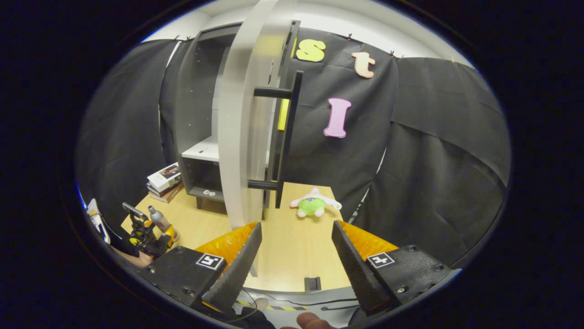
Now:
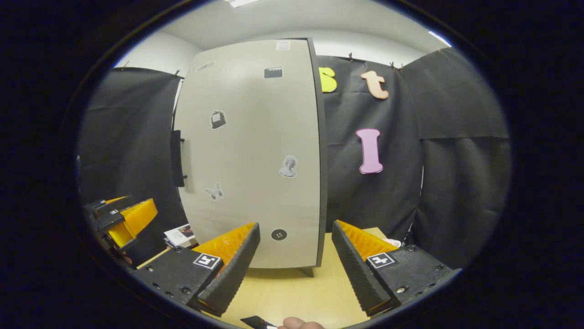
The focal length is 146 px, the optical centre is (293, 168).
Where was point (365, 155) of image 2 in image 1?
[331, 120]
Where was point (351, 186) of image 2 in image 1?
[313, 143]
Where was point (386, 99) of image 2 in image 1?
[369, 78]
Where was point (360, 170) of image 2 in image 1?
[323, 132]
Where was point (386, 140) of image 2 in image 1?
[356, 112]
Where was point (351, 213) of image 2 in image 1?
[310, 168]
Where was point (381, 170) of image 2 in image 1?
[343, 136]
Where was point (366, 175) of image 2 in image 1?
[328, 137]
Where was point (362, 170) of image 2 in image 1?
[326, 132]
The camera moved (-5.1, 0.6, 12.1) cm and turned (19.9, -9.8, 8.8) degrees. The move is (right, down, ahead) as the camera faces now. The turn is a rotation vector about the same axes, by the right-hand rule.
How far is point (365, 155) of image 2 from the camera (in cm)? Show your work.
In image 1: (331, 120)
Lens distortion: too large to triangulate
Depth ≈ 78.5 cm
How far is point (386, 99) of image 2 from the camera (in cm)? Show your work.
In image 1: (369, 78)
Lens distortion: too large to triangulate
Depth ≈ 73.5 cm
